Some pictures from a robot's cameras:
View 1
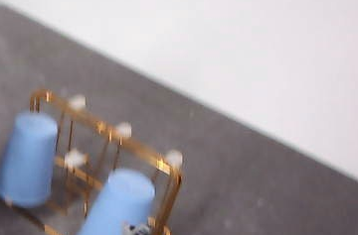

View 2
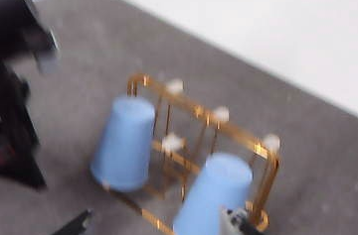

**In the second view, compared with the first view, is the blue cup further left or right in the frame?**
right

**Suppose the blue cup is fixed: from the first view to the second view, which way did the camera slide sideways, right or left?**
left

